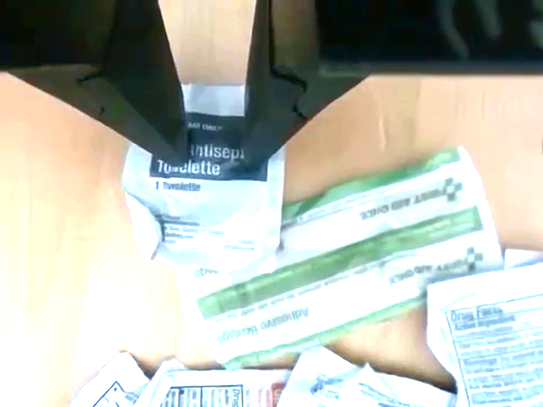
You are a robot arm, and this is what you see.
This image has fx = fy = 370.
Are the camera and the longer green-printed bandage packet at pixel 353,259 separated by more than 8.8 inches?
no

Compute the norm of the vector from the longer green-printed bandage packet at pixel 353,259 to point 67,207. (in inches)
approx. 3.6 inches

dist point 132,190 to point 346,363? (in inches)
approx. 3.0 inches

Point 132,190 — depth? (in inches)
approx. 4.1 inches

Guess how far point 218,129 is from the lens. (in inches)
approx. 4.2 inches

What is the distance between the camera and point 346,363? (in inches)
approx. 4.0 inches

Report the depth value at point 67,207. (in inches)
approx. 4.5 inches

